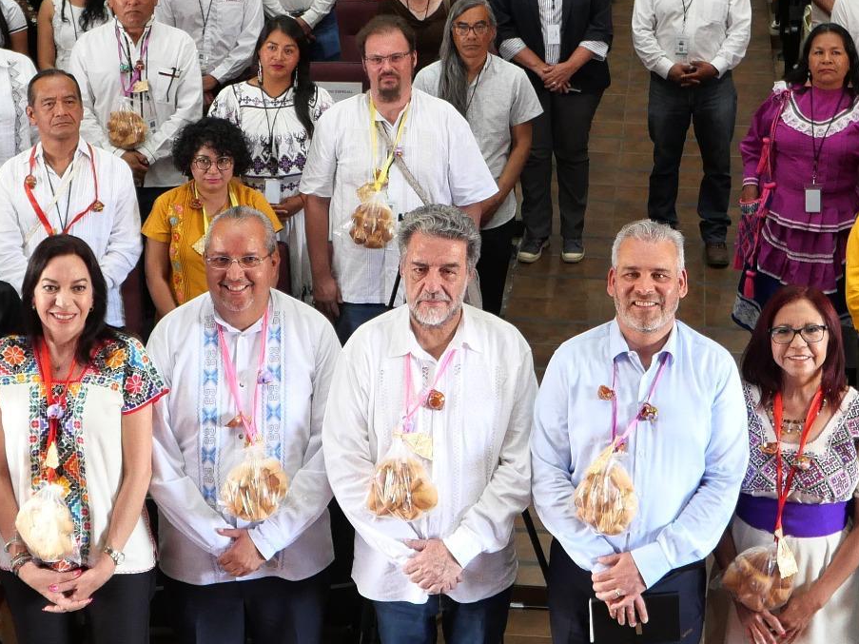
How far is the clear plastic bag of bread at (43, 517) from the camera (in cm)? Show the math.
Opposite edges: (47, 481), (47, 562)
Physical size ≈ 17.4 cm
Size in pixels = 562 - 481 = 81 px
Focal length ≈ 1740 px
Depth = focal length * physical size / size in pixels = 1740 * 17.4 / 81 = 373.8 cm
